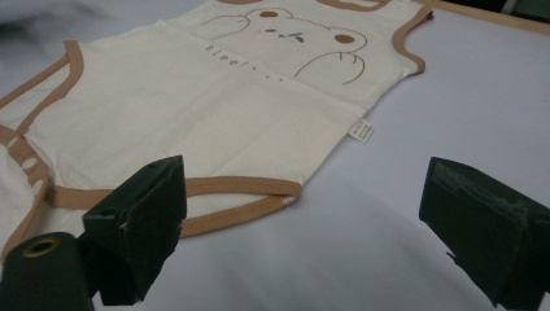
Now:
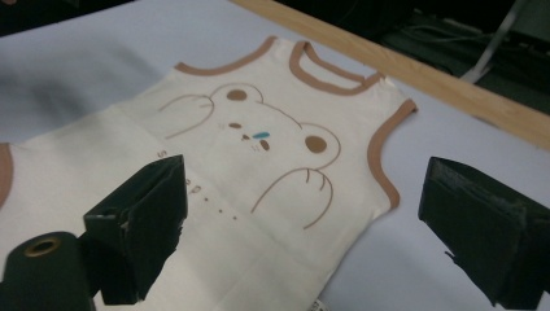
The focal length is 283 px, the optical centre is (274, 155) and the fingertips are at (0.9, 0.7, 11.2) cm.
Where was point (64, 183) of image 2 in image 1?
[128, 65]
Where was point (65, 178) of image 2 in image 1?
[129, 62]
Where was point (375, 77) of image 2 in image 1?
out of view
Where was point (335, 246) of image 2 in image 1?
[372, 92]
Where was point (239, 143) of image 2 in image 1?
[276, 39]
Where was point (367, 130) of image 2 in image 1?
[389, 29]
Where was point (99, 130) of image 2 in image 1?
[152, 35]
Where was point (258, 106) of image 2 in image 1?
[289, 20]
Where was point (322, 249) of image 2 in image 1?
[361, 94]
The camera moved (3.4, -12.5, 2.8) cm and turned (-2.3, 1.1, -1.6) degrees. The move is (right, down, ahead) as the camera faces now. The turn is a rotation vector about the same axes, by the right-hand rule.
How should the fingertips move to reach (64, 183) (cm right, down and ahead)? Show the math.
Same point in image 1: (128, 65)
Lens distortion: small
With the camera's turn undone = (128, 65) rotated by (2.3, -1.1, 1.6) degrees = (122, 47)
Parallax in y = 47 - 183 = -136 px
Pixels from centre = 47 - 155 = -108 px
Depth = (focal length · move down - pixels from centre · move ahead) / parallax = (283 · (-12.5) - (-108) · 2.8) / (-136) = (-3537.5 - (-302.4)) / (-136) = -3235.1 / (-136) = 23.8 cm
Right of the camera ≈ -17.9 cm
Down from the camera ≈ 2.4 cm
From the fingertips = (right, down, depth) - fingertips = (-17.9, 2.4, 23.8) - (0.9, 0.7, 11.2) = (-18.8, 1.7, 12.6) cm
Between the fingers? no
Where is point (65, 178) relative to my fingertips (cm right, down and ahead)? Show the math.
Same point in image 1: (129, 62)
Lens distortion: small
With the camera's turn undone = (129, 62) rotated by (2.3, -1.1, 1.6) degrees = (123, 44)
Parallax in y = 44 - 178 = -134 px
Pixels from centre = 44 - 155 = -111 px
Depth = (focal length · move down - pixels from centre · move ahead) / parallax = (283 · (-12.5) - (-111) · 2.8) / (-134) = (-3537.5 - (-310.8)) / (-134) = -3226.7 / (-134) = 24.1 cm
Right of the camera ≈ -18.0 cm
Down from the camera ≈ 2.0 cm
From the fingertips = (right, down, depth) - fingertips = (-18.0, 2.0, 24.1) - (0.9, 0.7, 11.2) = (-18.9, 1.3, 12.9) cm
Between the fingers? no
